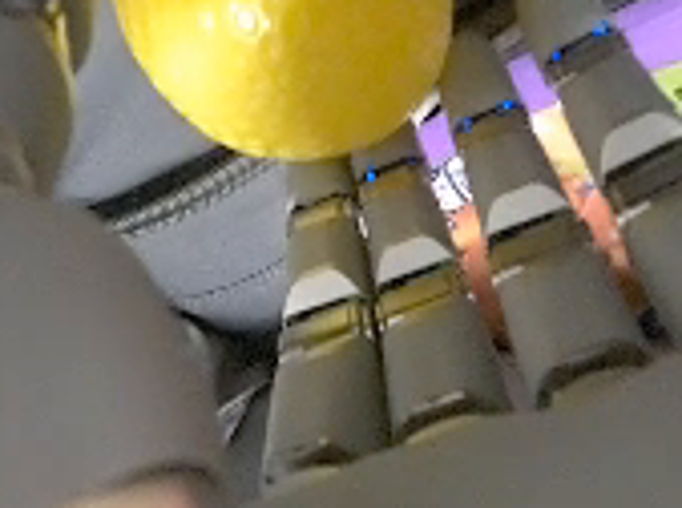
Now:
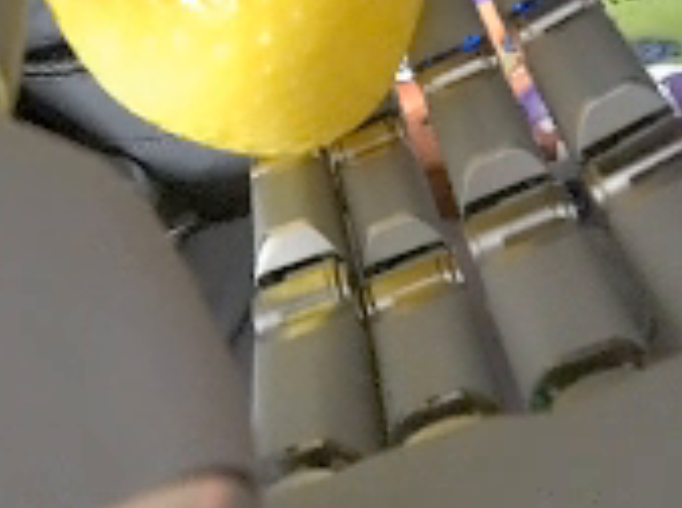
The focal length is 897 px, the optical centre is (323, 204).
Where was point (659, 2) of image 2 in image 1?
out of view
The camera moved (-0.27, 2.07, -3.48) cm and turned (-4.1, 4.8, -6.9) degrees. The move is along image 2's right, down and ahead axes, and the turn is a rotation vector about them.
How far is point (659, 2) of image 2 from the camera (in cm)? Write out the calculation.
Same point in image 1: out of view, so can't triangulate
Depth ≈ 24.2 cm
